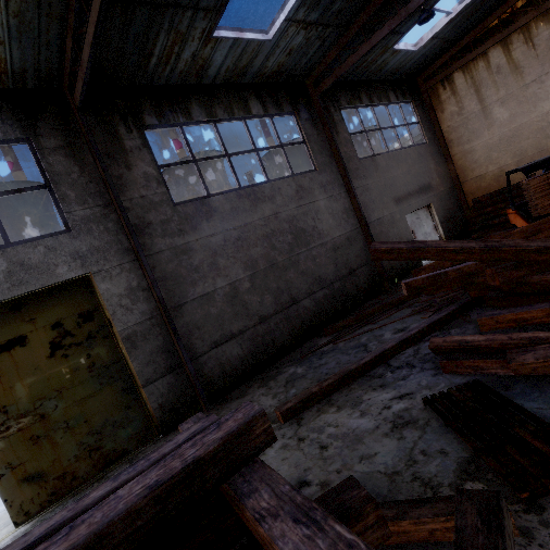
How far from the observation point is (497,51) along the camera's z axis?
15335 mm

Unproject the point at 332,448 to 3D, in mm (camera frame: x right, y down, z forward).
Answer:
(774, 2414, 4772)

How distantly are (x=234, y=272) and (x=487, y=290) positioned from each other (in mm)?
5602

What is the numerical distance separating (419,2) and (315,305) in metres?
8.34

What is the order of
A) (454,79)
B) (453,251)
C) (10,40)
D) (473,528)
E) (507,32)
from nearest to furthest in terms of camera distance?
(473,528), (453,251), (10,40), (507,32), (454,79)

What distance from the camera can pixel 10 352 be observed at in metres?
6.13

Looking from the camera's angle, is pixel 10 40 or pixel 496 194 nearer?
pixel 10 40

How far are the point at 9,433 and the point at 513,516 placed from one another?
294 inches

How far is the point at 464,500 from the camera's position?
2.21m

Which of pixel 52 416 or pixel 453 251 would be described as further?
pixel 52 416

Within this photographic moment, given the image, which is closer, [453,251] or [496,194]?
[453,251]

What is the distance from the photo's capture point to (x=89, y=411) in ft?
22.0

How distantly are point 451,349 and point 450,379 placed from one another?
0.49 metres

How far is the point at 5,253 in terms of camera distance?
6.24 meters

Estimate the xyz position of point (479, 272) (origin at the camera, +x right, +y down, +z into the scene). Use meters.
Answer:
(3.55, -0.02, 6.37)

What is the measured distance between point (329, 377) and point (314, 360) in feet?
6.38

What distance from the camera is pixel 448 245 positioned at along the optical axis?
16.8ft

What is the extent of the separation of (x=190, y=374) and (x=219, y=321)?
1.54m

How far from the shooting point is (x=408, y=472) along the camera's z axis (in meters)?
3.86

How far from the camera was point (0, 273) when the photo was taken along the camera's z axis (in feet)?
20.1

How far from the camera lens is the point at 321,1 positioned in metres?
9.20

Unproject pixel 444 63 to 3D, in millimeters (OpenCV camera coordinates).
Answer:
(7536, -9466, 16755)

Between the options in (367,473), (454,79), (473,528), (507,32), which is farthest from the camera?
(454,79)
